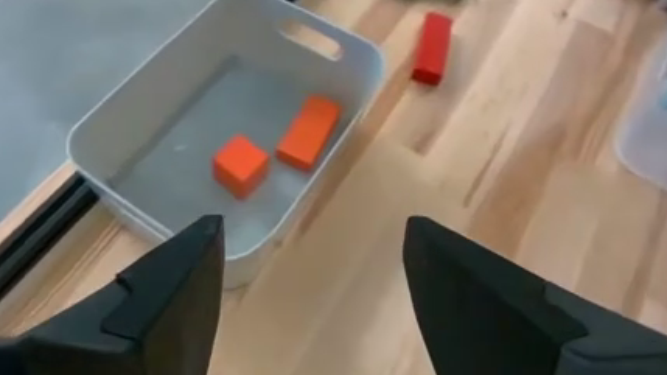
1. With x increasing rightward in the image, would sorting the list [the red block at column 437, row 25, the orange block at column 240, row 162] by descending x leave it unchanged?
Yes.
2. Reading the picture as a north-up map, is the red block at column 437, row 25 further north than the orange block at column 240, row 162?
Yes.
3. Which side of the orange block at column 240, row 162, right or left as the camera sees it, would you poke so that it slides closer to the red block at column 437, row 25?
Left.
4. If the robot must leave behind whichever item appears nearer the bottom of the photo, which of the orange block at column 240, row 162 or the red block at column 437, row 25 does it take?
The red block.
